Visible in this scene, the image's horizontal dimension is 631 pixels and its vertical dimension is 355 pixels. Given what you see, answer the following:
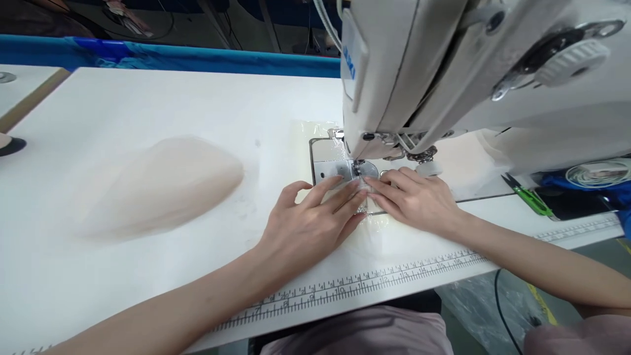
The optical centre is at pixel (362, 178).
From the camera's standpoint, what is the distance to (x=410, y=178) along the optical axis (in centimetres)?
19.4

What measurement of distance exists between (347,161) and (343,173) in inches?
1.17

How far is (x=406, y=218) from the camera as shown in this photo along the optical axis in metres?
0.194

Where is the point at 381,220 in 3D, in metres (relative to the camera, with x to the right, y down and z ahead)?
(0.026, 0.078, 0.218)

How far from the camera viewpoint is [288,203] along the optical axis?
0.166m

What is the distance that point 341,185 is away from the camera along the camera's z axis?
22.9cm

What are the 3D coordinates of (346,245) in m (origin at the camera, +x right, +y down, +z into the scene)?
(-0.019, 0.113, 0.197)

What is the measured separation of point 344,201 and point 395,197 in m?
0.064

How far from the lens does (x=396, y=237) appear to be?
0.210 metres

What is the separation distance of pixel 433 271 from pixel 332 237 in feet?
0.476

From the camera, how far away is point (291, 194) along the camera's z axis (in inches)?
6.55

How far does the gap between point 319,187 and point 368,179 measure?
0.274 ft

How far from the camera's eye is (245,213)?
7.89 inches

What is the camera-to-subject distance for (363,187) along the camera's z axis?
239mm

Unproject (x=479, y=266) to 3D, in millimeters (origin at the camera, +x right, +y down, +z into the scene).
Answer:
(155, 155, 207)

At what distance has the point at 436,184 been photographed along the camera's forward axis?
197 mm
